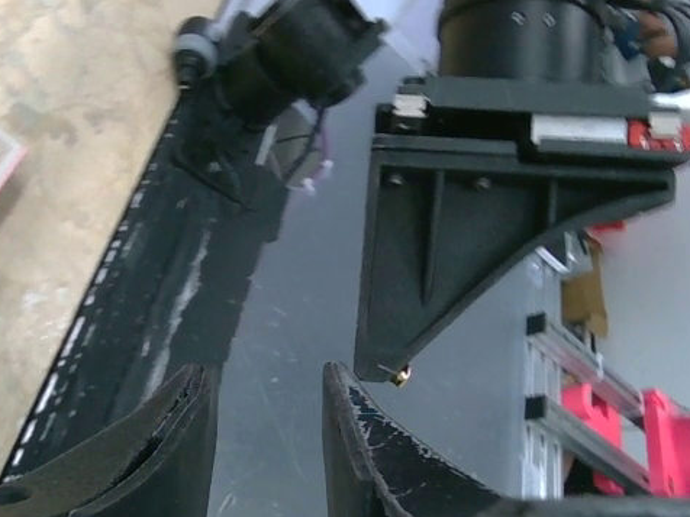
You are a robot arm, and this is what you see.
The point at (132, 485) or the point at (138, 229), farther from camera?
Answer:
point at (138, 229)
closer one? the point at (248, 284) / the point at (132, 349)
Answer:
point at (132, 349)
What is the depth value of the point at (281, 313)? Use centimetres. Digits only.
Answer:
50.7
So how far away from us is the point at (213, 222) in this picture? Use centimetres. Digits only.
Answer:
48.7
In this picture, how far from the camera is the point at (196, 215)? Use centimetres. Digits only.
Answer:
47.8
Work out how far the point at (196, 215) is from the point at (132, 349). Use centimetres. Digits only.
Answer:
12.2
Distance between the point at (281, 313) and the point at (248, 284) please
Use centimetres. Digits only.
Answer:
3.9
